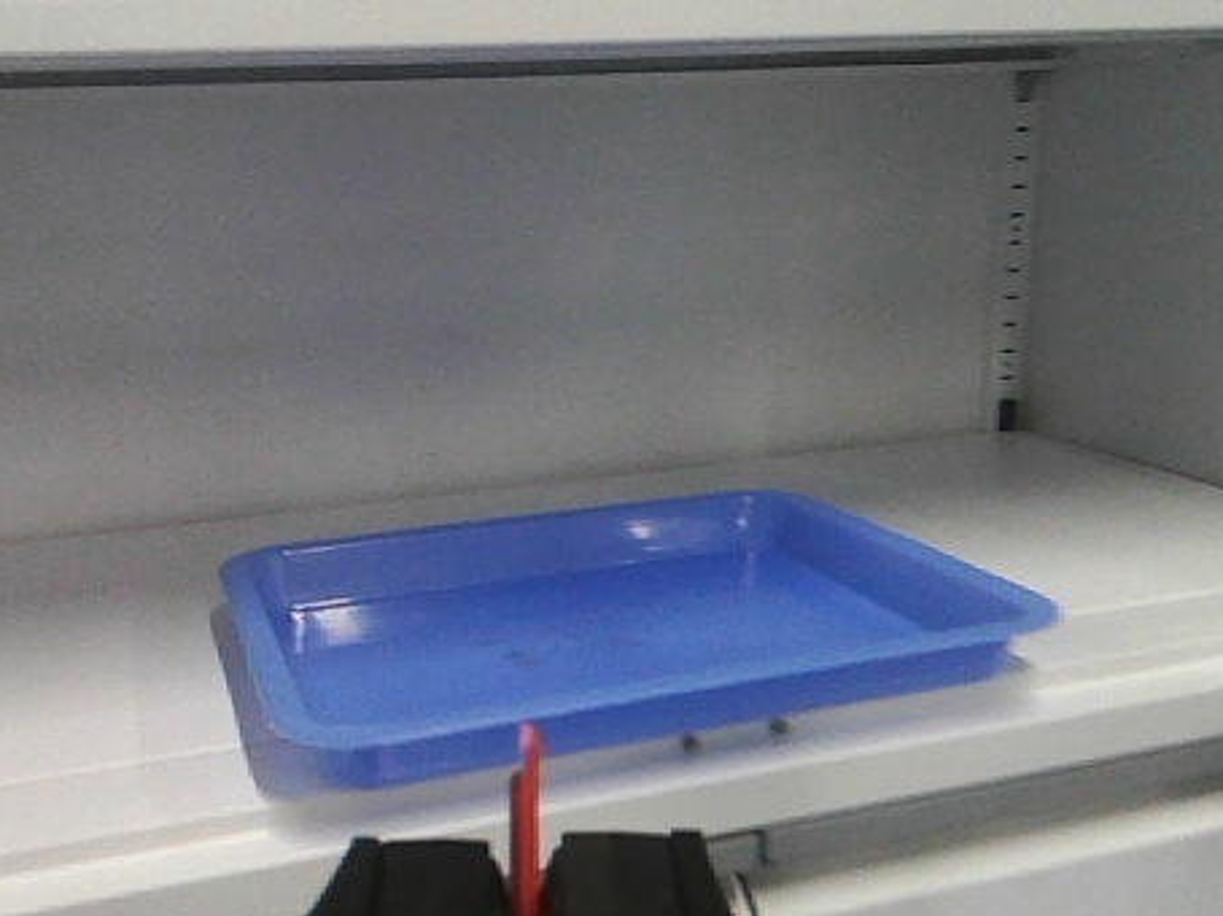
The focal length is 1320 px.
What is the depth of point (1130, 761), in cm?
56.6
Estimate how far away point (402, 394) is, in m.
0.87
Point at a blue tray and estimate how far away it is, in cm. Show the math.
Pixel: (629, 620)
Edges: (252, 676), (983, 572)
Size in pixels = √((983 − 252)² + (676 − 572)²) = 738 px
Actual size ≈ 32.7 cm
Distance = focal length × actual size ÷ size in pixels = 1320 × 32.7 ÷ 738 = 58.5 cm
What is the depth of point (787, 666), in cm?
49.7
